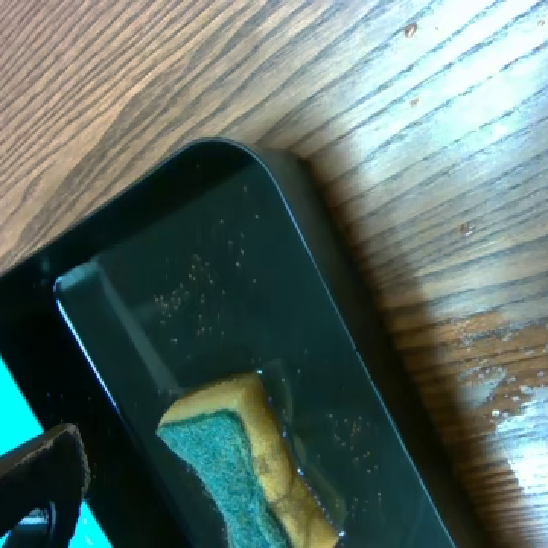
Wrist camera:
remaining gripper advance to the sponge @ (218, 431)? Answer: 9.2 cm
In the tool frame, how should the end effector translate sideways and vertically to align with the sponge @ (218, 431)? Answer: 4.4 cm to the left / 7.9 cm down
